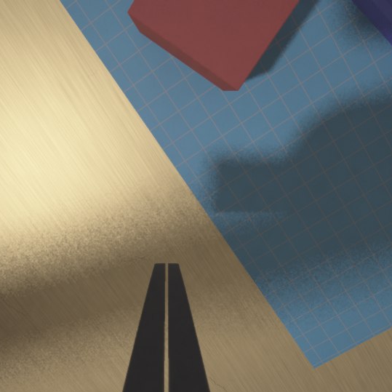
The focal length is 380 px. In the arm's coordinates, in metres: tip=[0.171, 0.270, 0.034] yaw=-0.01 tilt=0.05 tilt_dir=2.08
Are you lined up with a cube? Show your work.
Cube: pixel (213, 33)
Going straight down, the gripper lands at: (169, 218)
Gap right in the image: about 0.015 m
Gap up in the image: about 0.084 m
Image right, in the arm's axes = (cos(yaw), sin(yaw)) = (cos(-0.01), sin(-0.01)) = (1.000, -0.010)
Image up, in the arm's axes = (-sin(yaw), cos(yaw)) = (0.010, 1.000)
Move = gap right * image right + gap up * image up = 0.015 * (1.000, -0.010) + 0.084 * (0.010, 1.000) = (0.016, 0.084) m
Goal = tip + move = (0.171, 0.270) + (0.016, 0.084) = (0.187, 0.354) m
Distance to move = sqrt(0.016^2 + 0.084^2) = 0.086 m
Lined up (within 0.02 m)? 0.086 >= 0.02, so no
